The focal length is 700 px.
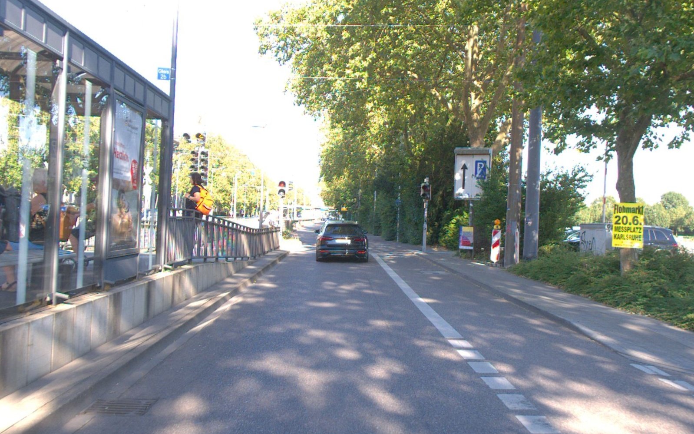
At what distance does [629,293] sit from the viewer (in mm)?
13277

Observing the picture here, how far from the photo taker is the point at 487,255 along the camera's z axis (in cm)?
2776

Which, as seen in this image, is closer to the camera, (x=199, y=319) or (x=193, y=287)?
(x=199, y=319)

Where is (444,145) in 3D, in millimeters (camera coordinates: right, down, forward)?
(5789, -4044, 41605)

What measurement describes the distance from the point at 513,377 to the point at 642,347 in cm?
265

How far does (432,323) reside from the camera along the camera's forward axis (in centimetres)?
1093

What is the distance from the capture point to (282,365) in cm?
772

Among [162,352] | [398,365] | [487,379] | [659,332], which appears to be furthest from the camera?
[659,332]

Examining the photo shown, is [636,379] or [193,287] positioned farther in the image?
[193,287]

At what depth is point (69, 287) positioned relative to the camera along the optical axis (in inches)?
295

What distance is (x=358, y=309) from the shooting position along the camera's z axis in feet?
41.3

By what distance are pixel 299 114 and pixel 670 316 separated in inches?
842

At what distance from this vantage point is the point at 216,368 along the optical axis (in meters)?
7.57

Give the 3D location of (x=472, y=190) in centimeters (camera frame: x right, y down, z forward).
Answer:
(509, -102, 2836)

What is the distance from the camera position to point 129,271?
9.02 metres

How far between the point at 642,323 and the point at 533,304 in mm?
2224

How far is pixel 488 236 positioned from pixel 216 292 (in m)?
15.4

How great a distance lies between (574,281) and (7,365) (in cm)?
1352

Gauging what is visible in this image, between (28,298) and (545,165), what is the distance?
22690 mm

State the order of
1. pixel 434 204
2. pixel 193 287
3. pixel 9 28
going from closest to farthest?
pixel 9 28 < pixel 193 287 < pixel 434 204

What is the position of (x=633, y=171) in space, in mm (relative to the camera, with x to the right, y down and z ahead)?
(6118, -932, 14900)

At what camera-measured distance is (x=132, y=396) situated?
6416mm

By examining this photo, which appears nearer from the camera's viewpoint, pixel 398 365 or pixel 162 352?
pixel 398 365
